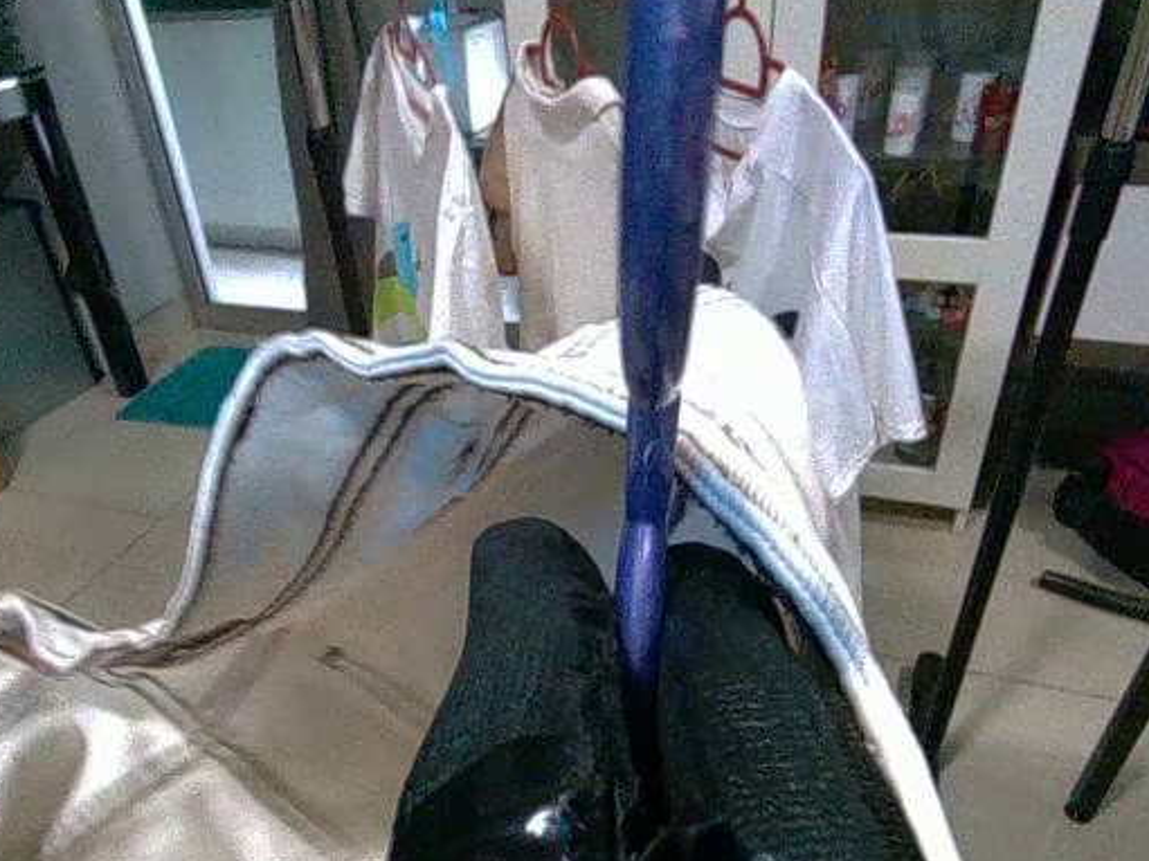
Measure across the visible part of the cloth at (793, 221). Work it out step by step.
True size: about 30.0 cm
Endpoints: (734, 95), (895, 439)
Apparent size = sqrt((895 - 734)^2 + (439 - 95)^2) = 380 px
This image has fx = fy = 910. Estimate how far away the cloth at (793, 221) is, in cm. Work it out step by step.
Depth = focal length * true size / apparent size = 910 * 30.0 / 380 = 71.8 cm
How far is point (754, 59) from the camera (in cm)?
72.5
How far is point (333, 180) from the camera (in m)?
0.915
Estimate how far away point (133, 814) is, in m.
0.170
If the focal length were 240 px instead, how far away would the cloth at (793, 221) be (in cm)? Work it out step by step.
Depth = focal length * true size / apparent size = 240 * 30.0 / 380 = 18.9 cm
